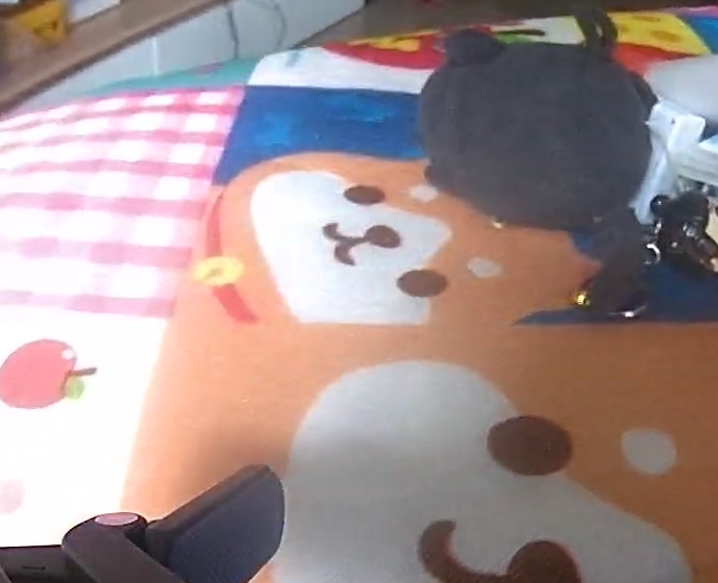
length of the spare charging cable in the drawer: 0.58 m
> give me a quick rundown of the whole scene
A colorful printed fabric surface fills most of the view, with orange and white cartoon dog faces, a pink gingham patch and a red apple print. A dark grey fuzzy round item sits on it toward the upper right, with some white and dark items beside it. Part of a dark gripper shows at the lower left.
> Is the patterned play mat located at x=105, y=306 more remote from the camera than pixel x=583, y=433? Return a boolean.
True
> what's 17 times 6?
17 times 6 is 102.
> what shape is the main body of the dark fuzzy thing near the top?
It's roundish, like a slightly squashed ball.
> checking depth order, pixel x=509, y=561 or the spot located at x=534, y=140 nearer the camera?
Pixel x=509, y=561.
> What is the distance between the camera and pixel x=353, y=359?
Approx. 9 inches.
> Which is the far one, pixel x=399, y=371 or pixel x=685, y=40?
Pixel x=685, y=40.
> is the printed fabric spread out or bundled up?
It's spread out mostly flat.
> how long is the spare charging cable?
0.58 m
